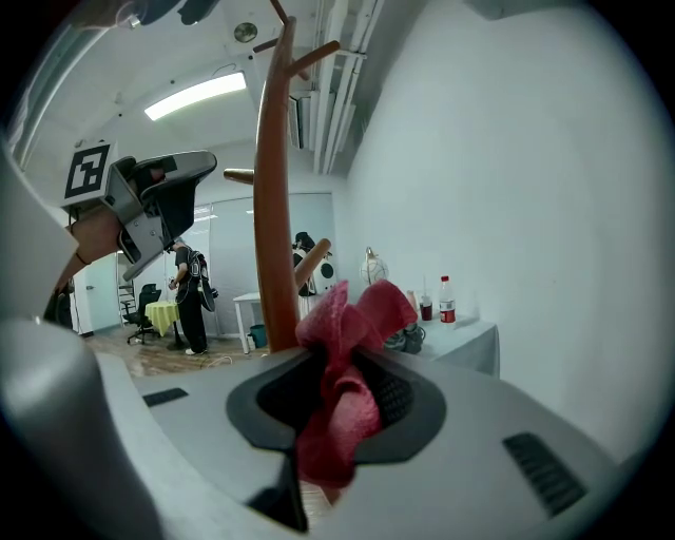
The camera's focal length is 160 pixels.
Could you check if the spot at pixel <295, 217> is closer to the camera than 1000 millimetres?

no

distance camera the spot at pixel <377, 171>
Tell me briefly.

It's 1480 millimetres away.

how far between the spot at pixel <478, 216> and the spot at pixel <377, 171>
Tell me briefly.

1224 millimetres

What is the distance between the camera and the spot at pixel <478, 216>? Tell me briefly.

562 millimetres.

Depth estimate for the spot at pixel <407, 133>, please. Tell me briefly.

Around 894 millimetres.

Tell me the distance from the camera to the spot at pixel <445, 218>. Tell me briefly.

It's about 762 millimetres away.

